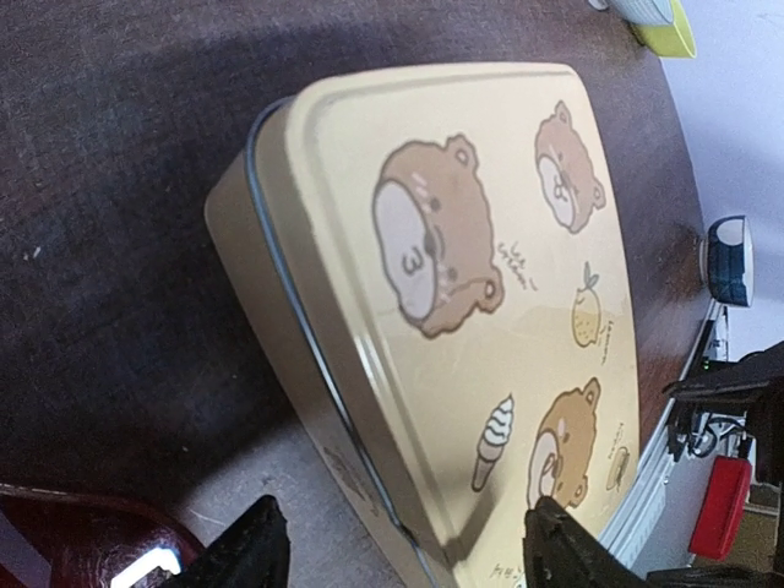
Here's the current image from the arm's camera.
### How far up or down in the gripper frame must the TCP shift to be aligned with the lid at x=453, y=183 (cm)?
up by 7.6

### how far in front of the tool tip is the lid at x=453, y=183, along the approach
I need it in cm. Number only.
2.1

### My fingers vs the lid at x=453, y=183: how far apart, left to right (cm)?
right by 0.9

